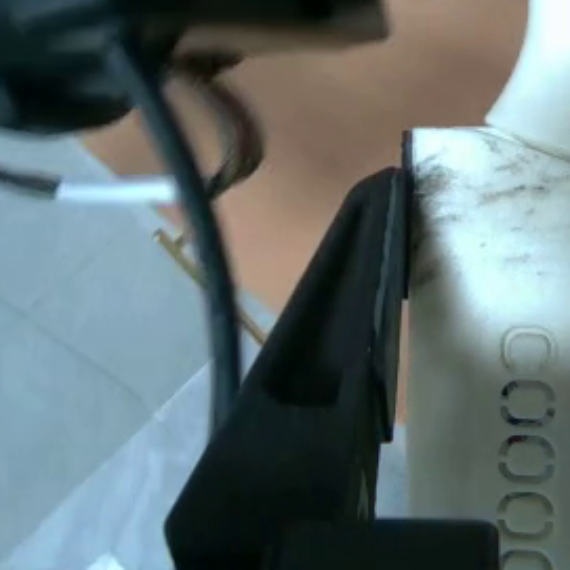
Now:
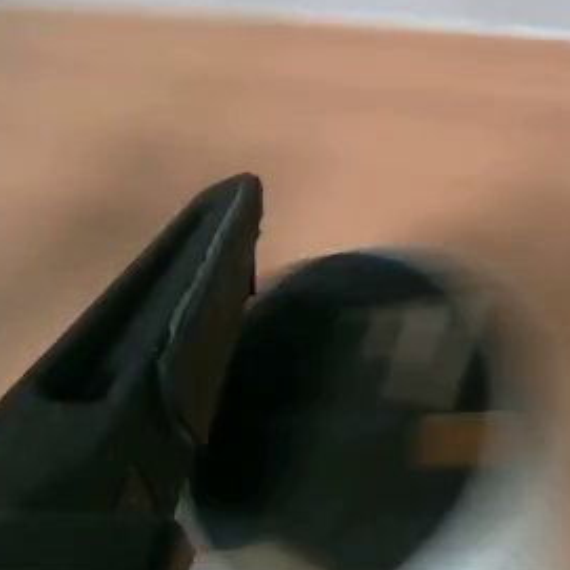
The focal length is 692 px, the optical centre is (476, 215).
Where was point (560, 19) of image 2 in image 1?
out of view
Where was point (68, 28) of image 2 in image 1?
out of view
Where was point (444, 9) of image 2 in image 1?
out of view
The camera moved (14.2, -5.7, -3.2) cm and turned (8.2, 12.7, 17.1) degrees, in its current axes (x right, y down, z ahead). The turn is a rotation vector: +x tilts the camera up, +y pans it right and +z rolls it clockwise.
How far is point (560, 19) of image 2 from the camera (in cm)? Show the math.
Match in image 1: out of view, so can't triangulate
Estimated depth ~ 68.0 cm
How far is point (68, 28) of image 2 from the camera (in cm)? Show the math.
Match in image 1: out of view, so can't triangulate
Estimated depth ~ 90.4 cm
